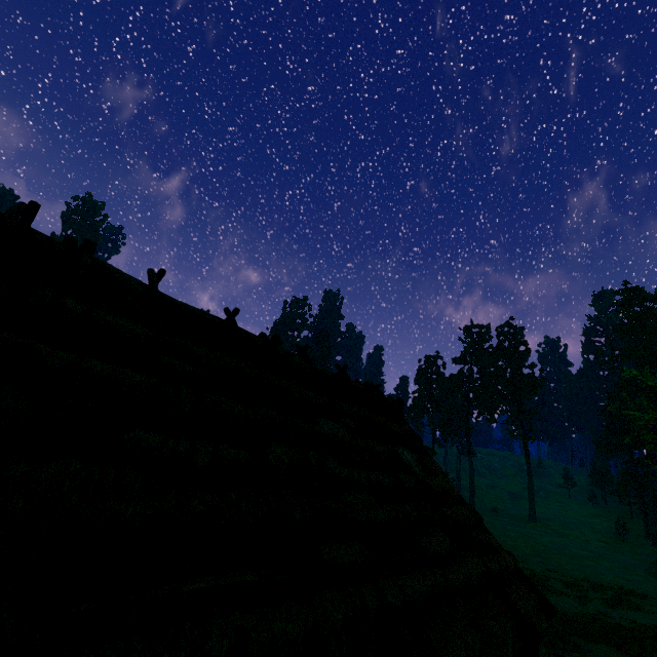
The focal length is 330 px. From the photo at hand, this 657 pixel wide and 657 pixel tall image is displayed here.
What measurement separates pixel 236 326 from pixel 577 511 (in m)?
84.4

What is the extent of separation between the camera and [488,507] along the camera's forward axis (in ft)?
211

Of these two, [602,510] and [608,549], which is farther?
[602,510]

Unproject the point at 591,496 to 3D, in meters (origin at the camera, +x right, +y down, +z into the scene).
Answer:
(52.60, 33.53, 65.62)

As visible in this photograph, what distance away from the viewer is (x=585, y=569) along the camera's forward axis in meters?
30.5

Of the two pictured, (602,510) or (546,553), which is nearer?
(546,553)

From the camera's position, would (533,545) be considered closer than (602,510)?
Yes

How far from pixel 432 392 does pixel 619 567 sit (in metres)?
39.8

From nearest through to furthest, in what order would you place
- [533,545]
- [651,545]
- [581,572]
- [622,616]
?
[622,616] < [581,572] < [533,545] < [651,545]

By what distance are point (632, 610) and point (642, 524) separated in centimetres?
5754

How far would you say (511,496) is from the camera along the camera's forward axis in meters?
74.4

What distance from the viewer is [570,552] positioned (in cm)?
3550

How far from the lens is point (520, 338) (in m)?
67.7

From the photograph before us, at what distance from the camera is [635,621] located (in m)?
17.4

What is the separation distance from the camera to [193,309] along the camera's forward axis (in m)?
6.27

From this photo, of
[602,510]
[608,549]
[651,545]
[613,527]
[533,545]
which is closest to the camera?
[533,545]

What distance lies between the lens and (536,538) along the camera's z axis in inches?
1618

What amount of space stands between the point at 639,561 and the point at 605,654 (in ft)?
147

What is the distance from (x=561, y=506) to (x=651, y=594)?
51.8m

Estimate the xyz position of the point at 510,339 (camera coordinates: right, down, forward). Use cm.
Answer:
(3772, 223, 6800)

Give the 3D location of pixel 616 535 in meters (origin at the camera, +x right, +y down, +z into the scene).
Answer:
(45.23, 32.49, 51.59)

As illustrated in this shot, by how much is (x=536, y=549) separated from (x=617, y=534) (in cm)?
2743

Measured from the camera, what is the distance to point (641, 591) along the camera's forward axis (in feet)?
84.0
